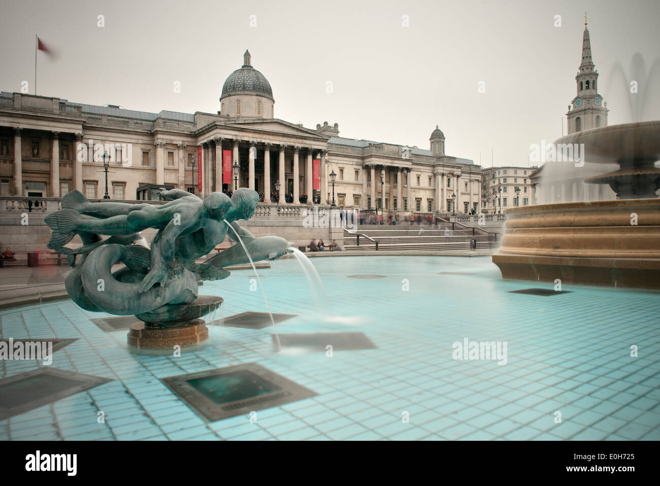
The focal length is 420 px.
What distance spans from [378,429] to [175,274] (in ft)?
10.9

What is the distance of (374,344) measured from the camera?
5.48 m

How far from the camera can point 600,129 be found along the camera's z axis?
11312 millimetres

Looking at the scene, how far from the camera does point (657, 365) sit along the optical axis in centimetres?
440

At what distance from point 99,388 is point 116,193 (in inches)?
2098

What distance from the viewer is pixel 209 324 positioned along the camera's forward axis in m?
6.83

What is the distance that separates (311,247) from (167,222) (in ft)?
77.6

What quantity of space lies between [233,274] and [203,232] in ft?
33.1

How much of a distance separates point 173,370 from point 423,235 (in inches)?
1526

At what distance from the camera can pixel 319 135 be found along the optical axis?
182ft

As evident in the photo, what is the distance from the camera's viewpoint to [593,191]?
32969mm

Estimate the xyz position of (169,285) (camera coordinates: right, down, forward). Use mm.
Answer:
(-1953, 512, 5133)

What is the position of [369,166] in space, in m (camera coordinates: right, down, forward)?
(6.36, -12.31, 68.25)

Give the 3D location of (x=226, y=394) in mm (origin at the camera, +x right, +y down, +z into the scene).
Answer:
(-917, 1347, 3748)

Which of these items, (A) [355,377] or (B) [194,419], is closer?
(B) [194,419]

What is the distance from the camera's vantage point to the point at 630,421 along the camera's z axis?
123 inches

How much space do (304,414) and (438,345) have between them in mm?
2589

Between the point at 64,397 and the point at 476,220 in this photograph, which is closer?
the point at 64,397

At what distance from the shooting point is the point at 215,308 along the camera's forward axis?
5.84 m

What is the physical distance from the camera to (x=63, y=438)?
296cm

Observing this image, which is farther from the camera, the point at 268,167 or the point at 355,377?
the point at 268,167
